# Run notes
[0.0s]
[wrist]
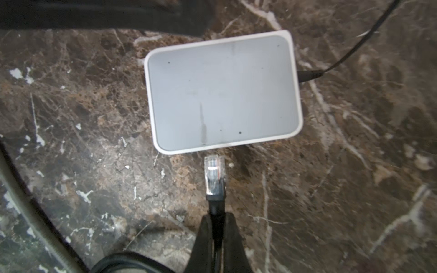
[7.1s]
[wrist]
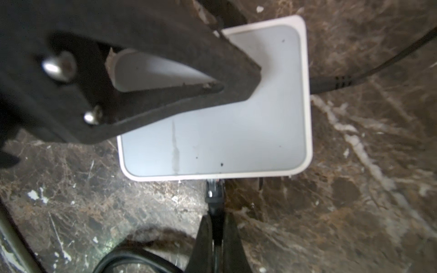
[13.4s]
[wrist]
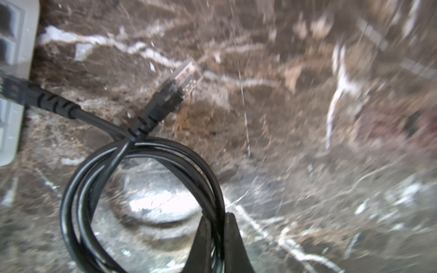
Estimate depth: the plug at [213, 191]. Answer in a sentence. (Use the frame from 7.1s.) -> The plug at [213, 191] sits about 3.5 inches away.
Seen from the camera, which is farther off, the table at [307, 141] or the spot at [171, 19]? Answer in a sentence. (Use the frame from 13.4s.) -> The table at [307, 141] is the farther one.
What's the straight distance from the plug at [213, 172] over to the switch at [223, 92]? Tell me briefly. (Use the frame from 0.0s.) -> Best guess: 2.1 inches.
